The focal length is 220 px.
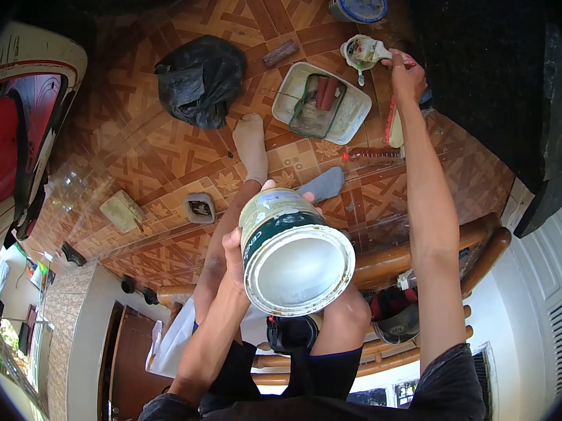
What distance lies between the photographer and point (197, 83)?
1.218 feet

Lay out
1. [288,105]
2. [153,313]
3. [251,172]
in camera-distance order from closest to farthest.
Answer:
[288,105] → [251,172] → [153,313]

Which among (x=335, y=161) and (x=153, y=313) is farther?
(x=153, y=313)

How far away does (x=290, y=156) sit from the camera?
736 millimetres

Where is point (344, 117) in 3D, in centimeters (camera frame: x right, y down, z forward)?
(20.5, -30.1, 62.9)

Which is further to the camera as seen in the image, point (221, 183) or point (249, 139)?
point (221, 183)

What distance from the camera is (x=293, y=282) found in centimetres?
27.1

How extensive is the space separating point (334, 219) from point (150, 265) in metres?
1.120

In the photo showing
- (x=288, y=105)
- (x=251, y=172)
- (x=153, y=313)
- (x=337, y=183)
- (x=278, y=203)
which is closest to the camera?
(x=278, y=203)

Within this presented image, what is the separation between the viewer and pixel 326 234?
0.192m

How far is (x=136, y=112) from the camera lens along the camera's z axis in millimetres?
562

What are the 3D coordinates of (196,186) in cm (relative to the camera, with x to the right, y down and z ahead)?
(-33.5, -9.3, 81.1)

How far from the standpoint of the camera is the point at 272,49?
1.559 ft

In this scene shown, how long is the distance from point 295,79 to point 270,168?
1.088 ft

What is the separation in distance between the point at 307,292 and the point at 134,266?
139.0 cm

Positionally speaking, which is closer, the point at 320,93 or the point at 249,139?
the point at 320,93

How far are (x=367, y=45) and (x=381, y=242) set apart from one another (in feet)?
3.096

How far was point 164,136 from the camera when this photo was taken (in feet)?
2.120

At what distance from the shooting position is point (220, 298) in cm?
31.9

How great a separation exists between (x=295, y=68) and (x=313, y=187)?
399 millimetres

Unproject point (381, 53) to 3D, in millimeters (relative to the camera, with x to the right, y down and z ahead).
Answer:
(219, -341, 340)

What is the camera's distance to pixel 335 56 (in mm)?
488

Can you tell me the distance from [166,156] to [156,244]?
54.5cm
